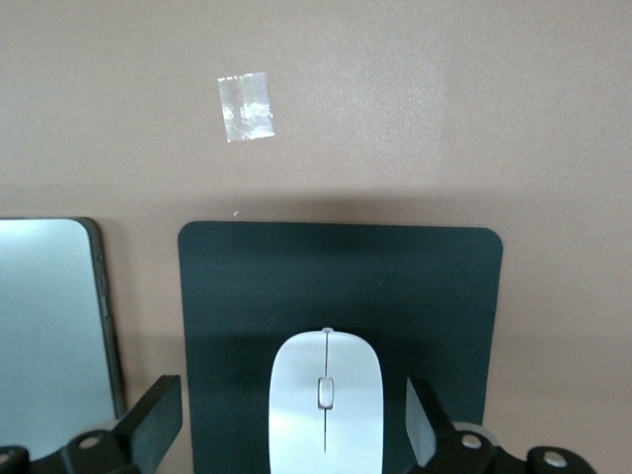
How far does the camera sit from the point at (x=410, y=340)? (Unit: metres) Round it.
roughly 0.20 m

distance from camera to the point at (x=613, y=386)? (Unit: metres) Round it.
roughly 0.20 m

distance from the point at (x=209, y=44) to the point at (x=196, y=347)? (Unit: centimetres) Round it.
roughly 15 cm

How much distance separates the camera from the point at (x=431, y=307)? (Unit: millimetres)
roughly 195 mm

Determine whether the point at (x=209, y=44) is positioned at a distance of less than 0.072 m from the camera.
no

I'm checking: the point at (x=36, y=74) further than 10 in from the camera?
no

